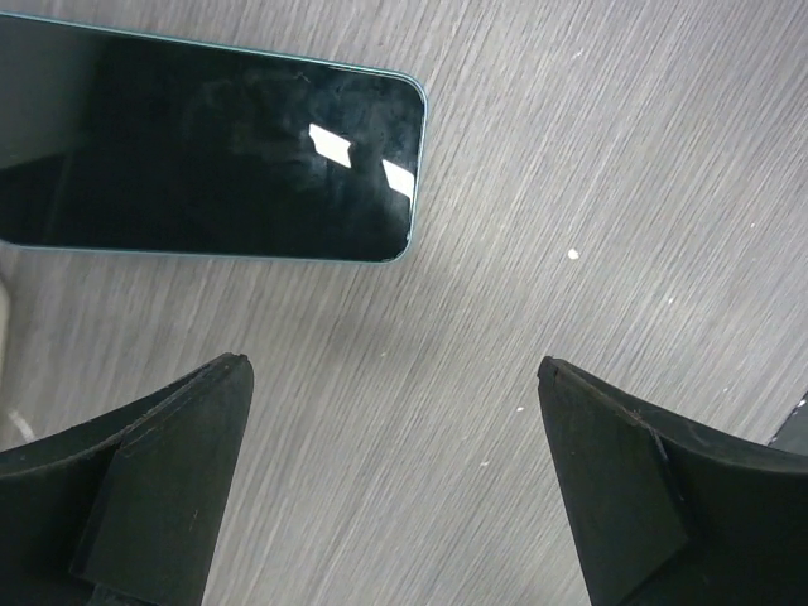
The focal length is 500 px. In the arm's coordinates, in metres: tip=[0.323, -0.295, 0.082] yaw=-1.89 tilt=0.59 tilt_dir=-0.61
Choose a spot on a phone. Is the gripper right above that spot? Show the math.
Phone: pixel (147, 144)
Going straight down, the gripper lands at: (366, 303)
Gap right in the picture ≈ -0.074 m
Gap up in the picture ≈ 0.063 m
Picture right, in the arm's axes = (cos(yaw), sin(yaw)) = (cos(-1.89), sin(-1.89)) = (-0.314, -0.949)
Picture up, in the arm's axes = (-sin(yaw), cos(yaw)) = (0.949, -0.314)
Move = gap right * picture right + gap up * picture up = -0.074 * (-0.314, -0.949) + 0.063 * (0.949, -0.314) = (0.083, 0.050) m
New position = tip + move = (0.323, -0.295) + (0.083, 0.050) = (0.406, -0.245) m
Distance to move = sqrt(0.083^2 + 0.050^2) = 0.097 m
Lined up (within 0.02 m)? 0.097 >= 0.02, so no
